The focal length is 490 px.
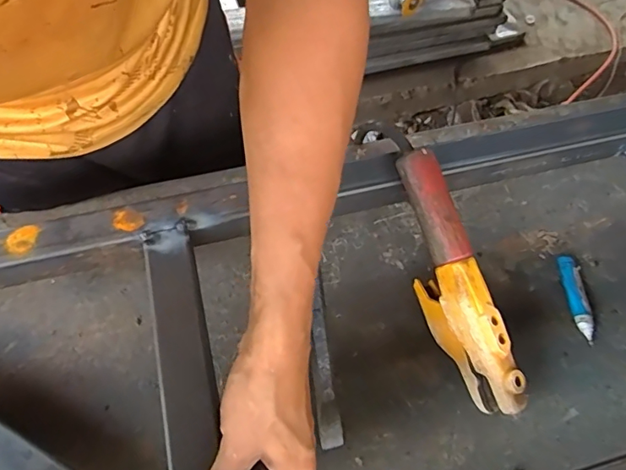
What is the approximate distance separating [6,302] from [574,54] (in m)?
1.76

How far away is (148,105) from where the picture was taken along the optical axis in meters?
0.49

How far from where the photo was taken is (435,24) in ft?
4.29

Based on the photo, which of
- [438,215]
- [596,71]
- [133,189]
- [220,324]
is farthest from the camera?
[596,71]

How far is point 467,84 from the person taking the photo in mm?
1565

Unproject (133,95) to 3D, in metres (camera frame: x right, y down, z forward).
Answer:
(-0.173, -0.135, 0.473)

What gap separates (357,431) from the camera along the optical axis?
0.45m

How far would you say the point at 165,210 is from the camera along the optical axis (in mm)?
449

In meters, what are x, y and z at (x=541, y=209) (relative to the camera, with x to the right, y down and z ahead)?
(0.274, -0.031, 0.589)

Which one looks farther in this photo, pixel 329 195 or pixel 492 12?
pixel 492 12

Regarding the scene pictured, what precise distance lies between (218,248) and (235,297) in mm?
59

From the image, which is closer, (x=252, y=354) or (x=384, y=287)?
(x=252, y=354)

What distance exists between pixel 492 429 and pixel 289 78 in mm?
363

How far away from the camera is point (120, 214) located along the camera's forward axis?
44.6 centimetres

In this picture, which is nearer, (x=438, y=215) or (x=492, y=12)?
(x=438, y=215)

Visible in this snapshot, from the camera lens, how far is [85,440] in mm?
436

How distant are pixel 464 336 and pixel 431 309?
0.04 m

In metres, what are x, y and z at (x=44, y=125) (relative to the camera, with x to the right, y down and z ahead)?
(-0.244, -0.099, 0.445)

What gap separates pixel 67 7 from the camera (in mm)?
254

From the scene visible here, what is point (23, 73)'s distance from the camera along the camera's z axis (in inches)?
11.73

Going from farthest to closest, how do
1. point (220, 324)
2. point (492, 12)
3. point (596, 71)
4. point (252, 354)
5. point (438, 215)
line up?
point (596, 71), point (492, 12), point (220, 324), point (438, 215), point (252, 354)

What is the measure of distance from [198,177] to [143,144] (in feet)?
0.25

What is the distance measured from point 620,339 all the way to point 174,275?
0.44m
